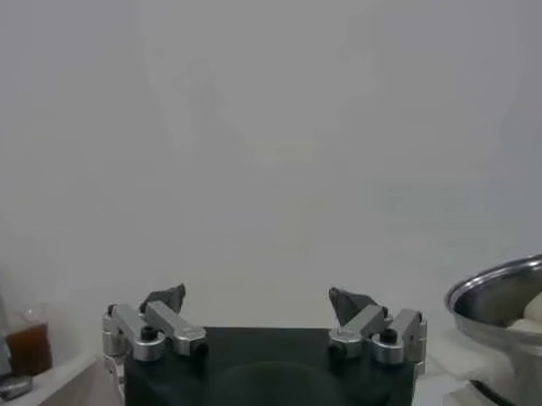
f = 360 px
The surface at 39,239 — depth?
a: 72.2 cm
b: 46.7 cm

a

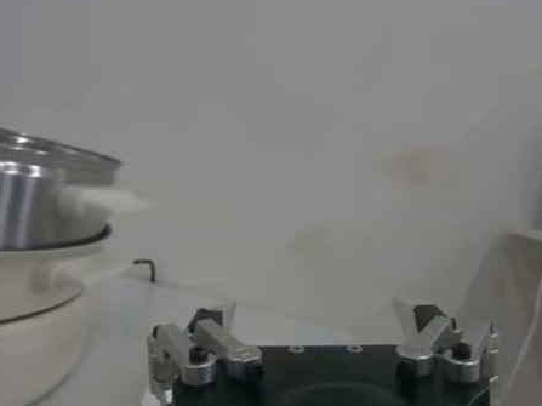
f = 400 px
The surface at 287,53 — depth?
a: 7.0 cm
b: 70.4 cm
c: 15.1 cm
d: 32.6 cm

b

